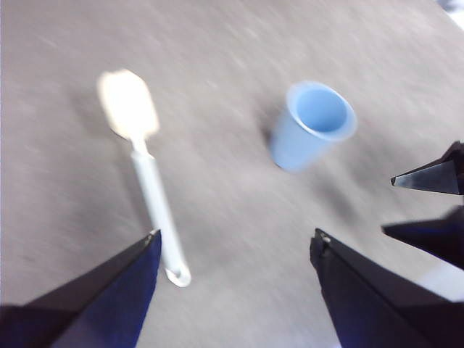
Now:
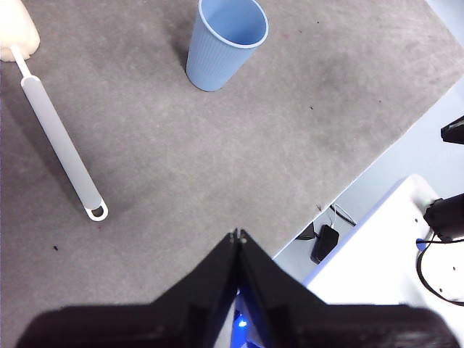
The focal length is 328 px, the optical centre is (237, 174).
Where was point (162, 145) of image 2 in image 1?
[242, 218]
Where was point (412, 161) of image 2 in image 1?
out of view
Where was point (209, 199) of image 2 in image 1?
[280, 276]
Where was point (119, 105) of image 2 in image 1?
[209, 179]
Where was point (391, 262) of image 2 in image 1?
out of view
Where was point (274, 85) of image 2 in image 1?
[353, 167]
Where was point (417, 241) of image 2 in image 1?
out of view
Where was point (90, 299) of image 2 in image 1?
out of view
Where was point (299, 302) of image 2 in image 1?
on the gripper
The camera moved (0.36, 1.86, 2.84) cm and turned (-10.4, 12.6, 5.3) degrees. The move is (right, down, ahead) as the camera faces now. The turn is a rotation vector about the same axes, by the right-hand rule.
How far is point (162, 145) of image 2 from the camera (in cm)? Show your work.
Same point in image 1: (242, 218)
Lens distortion: small
With the camera's turn undone = (242, 218) rotated by (10.4, -12.6, -5.3) degrees = (170, 161)
Disparity in y = 161 - 145 = 16 px
Pixels from centre = 161 - 174 = -13 px
Depth = (focal length * move down - pixels from centre * move ahead) / disparity = (328 * 1.86 - (-13) * 2.84) / 16 = (610.08 - (-36.92)) / 16 = 647 / 16 = 40.4 cm
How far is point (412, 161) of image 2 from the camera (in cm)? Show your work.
Same point in image 1: out of view, so can't triangulate
Estimated depth: about 168.1 cm
